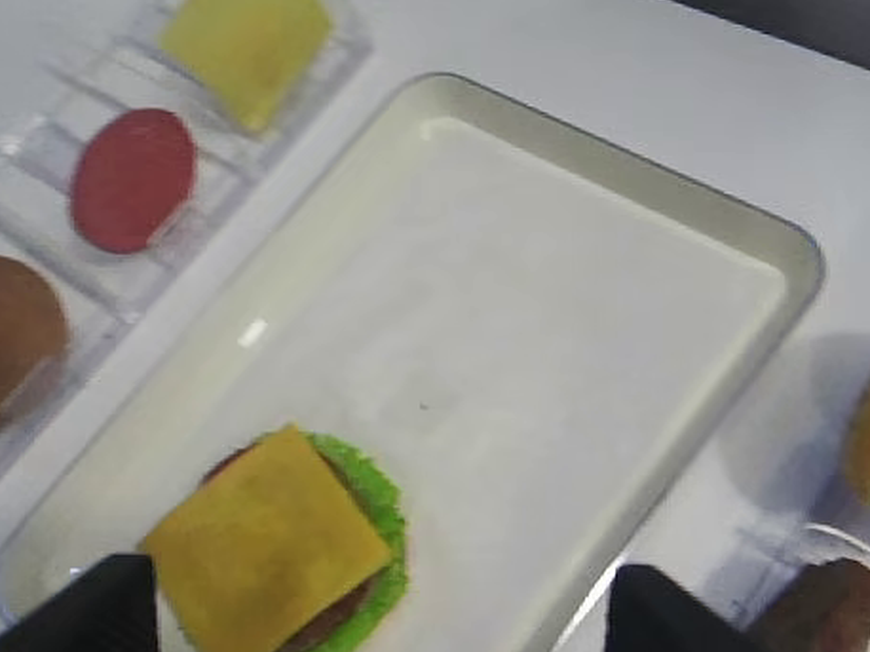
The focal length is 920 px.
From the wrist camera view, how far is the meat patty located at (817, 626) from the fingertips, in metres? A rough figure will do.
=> 0.24 metres from the fingertips.
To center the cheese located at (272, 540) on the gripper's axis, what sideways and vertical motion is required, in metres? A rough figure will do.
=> Move the gripper 0.05 metres to the left and 0.13 metres down.
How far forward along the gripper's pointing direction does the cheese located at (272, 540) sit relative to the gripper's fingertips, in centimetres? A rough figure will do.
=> Around 25 centimetres forward.
